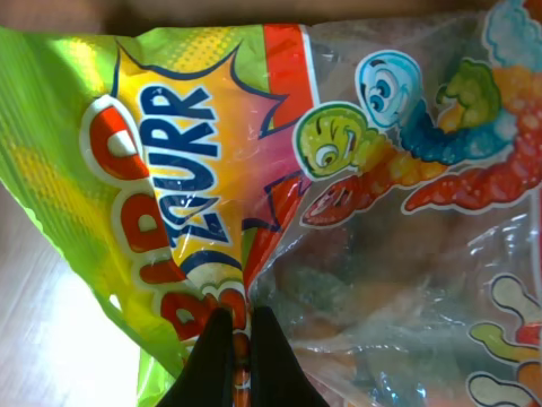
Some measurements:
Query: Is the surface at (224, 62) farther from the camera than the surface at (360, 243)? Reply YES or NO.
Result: NO.
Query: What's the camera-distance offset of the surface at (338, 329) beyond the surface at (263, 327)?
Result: Along the viewing axis, the surface at (338, 329) lies beyond the surface at (263, 327) by 3.5 centimeters.
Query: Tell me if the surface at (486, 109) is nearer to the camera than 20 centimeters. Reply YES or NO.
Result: YES.
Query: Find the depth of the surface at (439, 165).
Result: The surface at (439, 165) sits 11.3 centimeters from the camera.
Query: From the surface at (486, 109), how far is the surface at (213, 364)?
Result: Between the surface at (486, 109) and the surface at (213, 364), the distance is 10.4 centimeters.
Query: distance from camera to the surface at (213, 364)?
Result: Relative to the camera, the surface at (213, 364) sits at a depth of 6.4 centimeters.
